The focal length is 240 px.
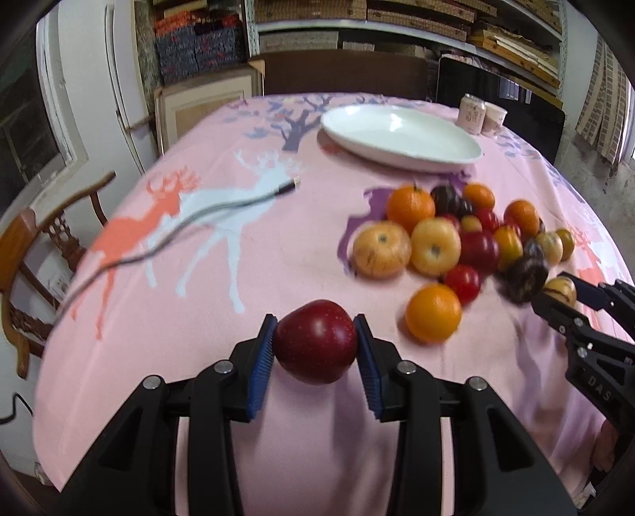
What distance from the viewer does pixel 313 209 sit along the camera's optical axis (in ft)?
0.759

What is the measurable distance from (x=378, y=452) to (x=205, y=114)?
1400 millimetres

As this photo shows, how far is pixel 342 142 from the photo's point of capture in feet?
0.921

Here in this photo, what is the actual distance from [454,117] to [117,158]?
144.5 centimetres

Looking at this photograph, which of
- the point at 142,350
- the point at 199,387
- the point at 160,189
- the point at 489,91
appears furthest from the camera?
the point at 489,91

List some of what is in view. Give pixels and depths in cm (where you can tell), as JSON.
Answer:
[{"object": "dark red apple", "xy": [316, 346], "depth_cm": 9.3}, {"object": "black cable", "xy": [172, 234]}, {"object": "wooden chair", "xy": [18, 243]}]

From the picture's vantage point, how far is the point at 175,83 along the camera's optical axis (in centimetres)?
93.2

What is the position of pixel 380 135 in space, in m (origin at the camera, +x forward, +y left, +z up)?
(0.351, -0.108, 0.208)

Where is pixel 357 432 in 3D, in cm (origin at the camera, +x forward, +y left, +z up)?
(10.9, -2.4, -9.4)

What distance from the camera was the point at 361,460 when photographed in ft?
0.322

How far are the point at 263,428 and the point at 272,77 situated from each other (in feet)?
4.281

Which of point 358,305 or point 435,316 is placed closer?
point 435,316

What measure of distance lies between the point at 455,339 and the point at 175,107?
1489 millimetres

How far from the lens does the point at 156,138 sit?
1.102 m

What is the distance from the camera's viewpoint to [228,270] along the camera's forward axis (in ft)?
0.600

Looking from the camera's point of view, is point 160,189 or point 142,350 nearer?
point 142,350

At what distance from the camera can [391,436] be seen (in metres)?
0.106

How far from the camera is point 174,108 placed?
97.4 cm
